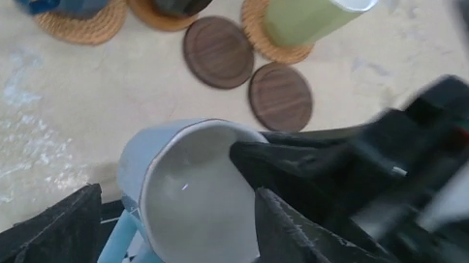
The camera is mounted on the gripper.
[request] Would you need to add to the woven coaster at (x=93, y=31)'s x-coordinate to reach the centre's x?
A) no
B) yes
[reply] B
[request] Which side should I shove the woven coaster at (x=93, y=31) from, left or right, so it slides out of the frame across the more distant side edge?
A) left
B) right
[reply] A
